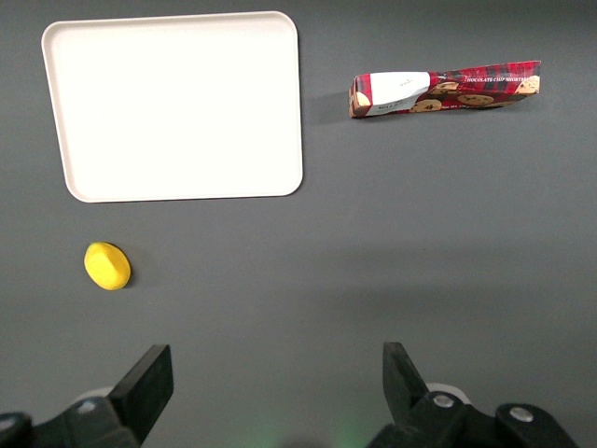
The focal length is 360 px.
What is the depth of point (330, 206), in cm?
57.7
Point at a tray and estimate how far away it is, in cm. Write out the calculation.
Position in the image: (177, 107)
Opposite edges: (54, 112), (298, 102)
Size in pixels = √((298 − 54)² + (112 − 102)²) = 244 px
True size ≈ 38.1 cm
Depth = focal length × true size ÷ size in pixels = 360 × 38.1 ÷ 244 = 56.2 cm
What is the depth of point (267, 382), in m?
0.645
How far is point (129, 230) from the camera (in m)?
0.597
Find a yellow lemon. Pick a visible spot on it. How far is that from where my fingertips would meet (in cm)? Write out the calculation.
Where the fingertips would meet: at (274, 344), depth ≈ 16.3 cm
Yellow lemon: at (106, 263), depth ≈ 57.9 cm
Forward = object depth − fingertip depth = 57.9 − 16.3 = 41.6 cm
Right of the fingertips ≈ -30.1 cm
Down from the fingertips ≈ 0.4 cm
Straight-line distance = √(forward² + right² + down²) = √(41.6² + (-30.1)² + 0.4²) = 51.3 cm
